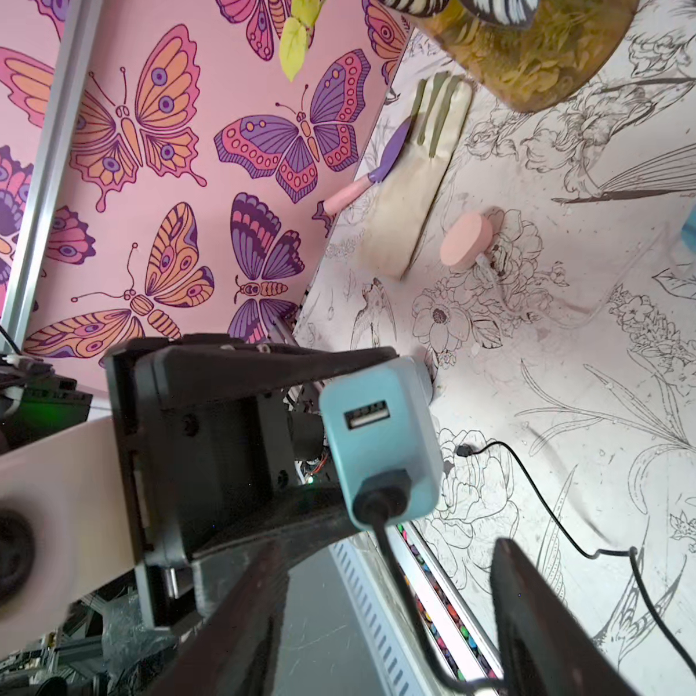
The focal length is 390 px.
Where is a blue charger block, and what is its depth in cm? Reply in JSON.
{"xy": [375, 414], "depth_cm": 10.6}
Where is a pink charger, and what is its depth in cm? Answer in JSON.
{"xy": [468, 238], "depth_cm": 40.0}
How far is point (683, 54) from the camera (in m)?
0.300
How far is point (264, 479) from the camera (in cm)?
17.3
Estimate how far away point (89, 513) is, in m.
0.123
